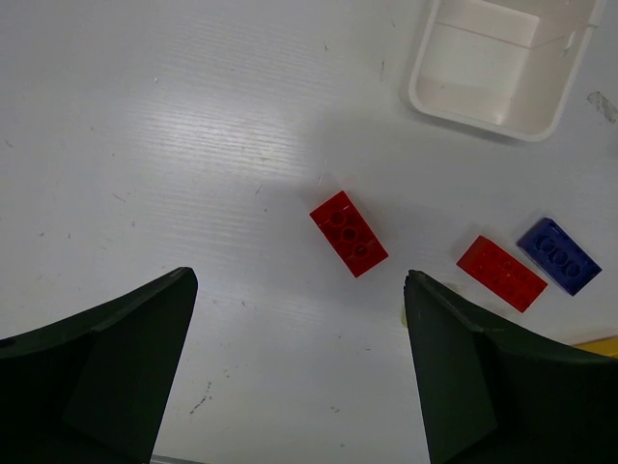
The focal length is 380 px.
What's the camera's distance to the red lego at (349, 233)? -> Around 29.3 cm
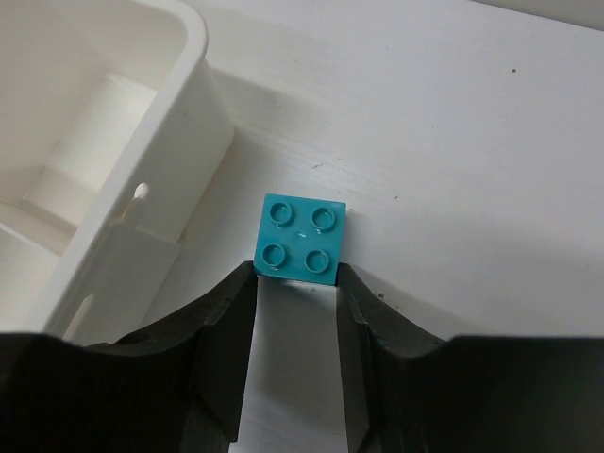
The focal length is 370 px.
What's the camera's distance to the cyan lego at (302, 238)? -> Around 13.5 cm
